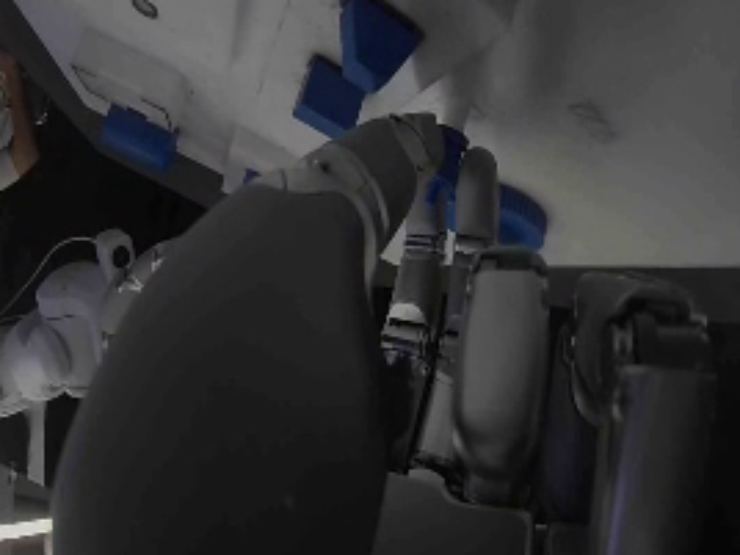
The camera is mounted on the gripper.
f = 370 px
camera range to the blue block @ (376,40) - 9.1 cm.
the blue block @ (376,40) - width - 1.8 cm.
